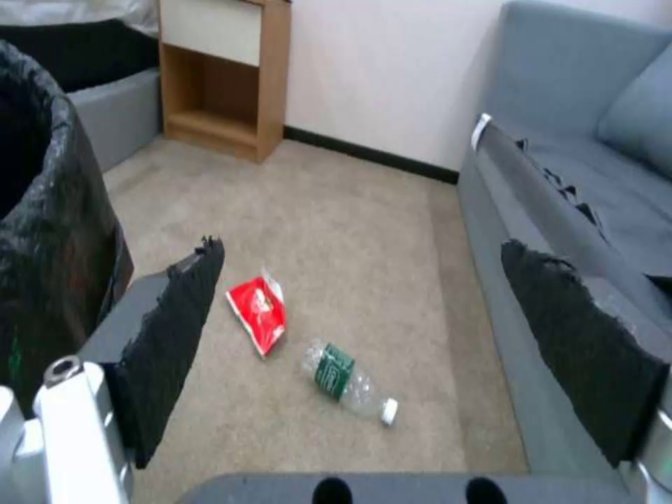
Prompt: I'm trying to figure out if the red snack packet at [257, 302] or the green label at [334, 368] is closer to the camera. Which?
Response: the green label

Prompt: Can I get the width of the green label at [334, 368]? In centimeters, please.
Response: approximately 5.5 centimeters

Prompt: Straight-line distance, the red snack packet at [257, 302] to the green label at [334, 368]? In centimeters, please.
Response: approximately 20.6 centimeters

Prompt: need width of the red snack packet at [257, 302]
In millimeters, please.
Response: approximately 89 millimeters

